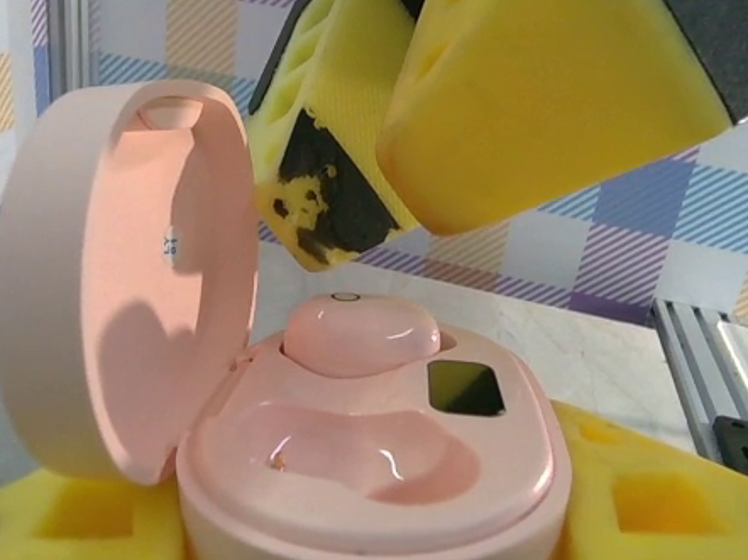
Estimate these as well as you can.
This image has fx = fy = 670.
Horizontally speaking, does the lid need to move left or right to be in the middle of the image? Right
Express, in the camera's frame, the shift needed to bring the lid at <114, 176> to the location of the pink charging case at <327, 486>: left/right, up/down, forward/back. Right: 1.8 centimeters; down: 2.6 centimeters; back: 0.1 centimeters
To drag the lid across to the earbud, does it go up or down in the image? Down
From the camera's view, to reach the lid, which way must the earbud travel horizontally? Left
